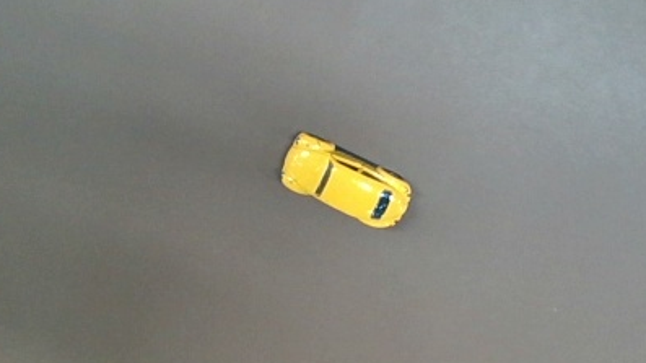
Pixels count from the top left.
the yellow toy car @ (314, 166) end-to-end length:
104 mm.
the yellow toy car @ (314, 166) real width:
46 mm.
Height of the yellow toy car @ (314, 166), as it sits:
39 mm.
